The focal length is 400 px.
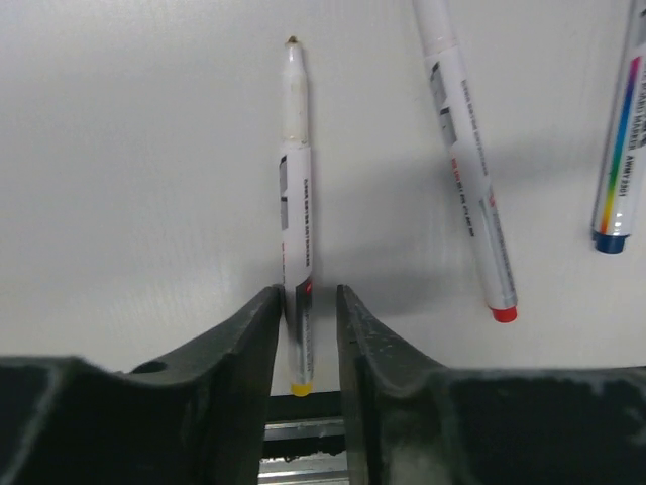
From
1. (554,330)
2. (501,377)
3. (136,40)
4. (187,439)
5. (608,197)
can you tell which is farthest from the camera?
(554,330)

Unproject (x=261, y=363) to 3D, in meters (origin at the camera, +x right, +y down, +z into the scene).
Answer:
(-0.017, 0.033, 0.110)

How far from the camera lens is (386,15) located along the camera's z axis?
0.11 m

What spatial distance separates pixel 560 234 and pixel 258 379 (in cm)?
11.7

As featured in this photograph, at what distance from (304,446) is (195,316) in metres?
0.08

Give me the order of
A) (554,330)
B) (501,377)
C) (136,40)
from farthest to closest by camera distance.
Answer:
(554,330) → (136,40) → (501,377)

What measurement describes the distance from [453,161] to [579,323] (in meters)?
0.09

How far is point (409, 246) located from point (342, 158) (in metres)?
0.04

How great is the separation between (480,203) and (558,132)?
0.03 m

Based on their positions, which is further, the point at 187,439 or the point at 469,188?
the point at 469,188

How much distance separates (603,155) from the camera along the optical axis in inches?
5.14

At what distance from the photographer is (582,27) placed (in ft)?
0.38

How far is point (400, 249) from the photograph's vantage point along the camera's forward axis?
14.2cm

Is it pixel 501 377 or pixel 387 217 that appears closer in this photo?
pixel 501 377

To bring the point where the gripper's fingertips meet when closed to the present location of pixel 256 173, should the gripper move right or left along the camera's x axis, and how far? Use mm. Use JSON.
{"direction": "left", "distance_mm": 22}

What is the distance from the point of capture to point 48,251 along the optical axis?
0.14 m

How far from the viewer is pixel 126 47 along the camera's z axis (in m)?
0.11

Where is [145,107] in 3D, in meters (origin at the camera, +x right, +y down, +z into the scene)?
(-0.054, -0.042, 0.119)

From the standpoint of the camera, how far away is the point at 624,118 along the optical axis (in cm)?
12.2

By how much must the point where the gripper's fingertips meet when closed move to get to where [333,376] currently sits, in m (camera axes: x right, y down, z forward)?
(0.004, 0.037, 0.017)

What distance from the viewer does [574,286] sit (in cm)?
15.2

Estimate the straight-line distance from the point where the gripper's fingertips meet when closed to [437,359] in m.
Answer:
0.06

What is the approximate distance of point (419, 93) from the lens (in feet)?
0.40

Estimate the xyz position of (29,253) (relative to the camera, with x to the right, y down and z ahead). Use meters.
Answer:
(-0.103, 0.003, 0.138)

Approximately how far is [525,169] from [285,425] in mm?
144

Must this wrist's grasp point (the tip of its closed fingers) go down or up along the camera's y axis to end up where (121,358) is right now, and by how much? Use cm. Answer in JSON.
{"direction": "down", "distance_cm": 2.7}
